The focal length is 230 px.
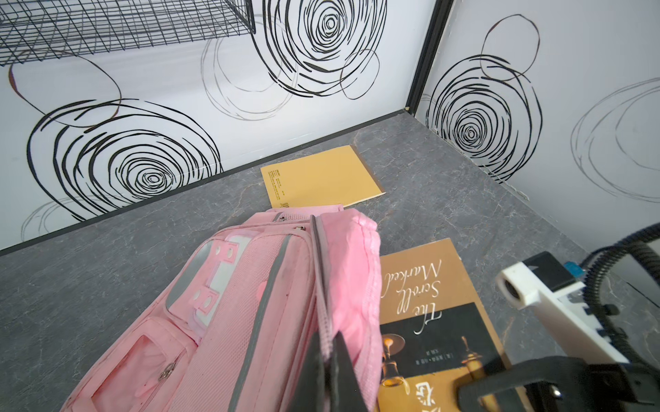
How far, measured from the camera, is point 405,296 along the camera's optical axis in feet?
0.79

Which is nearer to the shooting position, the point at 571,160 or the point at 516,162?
the point at 571,160

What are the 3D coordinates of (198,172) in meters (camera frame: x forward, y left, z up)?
(0.568, 0.318, 0.085)

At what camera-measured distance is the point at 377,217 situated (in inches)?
19.47

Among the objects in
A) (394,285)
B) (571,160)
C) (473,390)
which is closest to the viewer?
(473,390)

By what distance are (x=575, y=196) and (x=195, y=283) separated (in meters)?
0.75

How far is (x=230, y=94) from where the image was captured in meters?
0.49

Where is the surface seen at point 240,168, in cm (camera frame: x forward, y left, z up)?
(60.3, 23.0, 10.1)

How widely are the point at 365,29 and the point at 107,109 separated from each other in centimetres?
54.8

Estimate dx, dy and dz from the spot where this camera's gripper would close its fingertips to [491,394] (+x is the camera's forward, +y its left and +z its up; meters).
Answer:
(0.087, -0.129, -0.086)

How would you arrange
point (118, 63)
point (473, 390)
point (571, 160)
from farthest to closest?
point (571, 160) > point (118, 63) > point (473, 390)

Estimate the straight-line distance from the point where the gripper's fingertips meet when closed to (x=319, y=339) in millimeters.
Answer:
11

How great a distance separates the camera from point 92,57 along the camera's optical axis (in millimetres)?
363

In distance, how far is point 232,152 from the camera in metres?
0.58

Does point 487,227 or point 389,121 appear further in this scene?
point 389,121

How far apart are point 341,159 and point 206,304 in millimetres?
420

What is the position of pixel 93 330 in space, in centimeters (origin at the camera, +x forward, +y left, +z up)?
(36.1, 36.8, -17.7)

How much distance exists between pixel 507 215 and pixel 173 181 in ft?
2.52

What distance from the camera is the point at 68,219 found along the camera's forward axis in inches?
19.11

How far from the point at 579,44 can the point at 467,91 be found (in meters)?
0.21

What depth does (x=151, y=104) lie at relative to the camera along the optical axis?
17.28 inches

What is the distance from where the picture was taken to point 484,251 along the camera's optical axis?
1.491 ft

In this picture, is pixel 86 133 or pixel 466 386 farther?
pixel 86 133

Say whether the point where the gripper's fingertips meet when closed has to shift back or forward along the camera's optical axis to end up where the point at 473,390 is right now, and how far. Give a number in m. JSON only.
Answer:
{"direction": "forward", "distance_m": 0.089}

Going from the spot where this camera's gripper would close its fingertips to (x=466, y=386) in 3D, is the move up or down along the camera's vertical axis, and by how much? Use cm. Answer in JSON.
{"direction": "down", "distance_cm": 8.3}

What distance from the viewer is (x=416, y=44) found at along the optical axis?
63.3 cm

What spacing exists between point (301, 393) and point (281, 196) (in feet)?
1.54
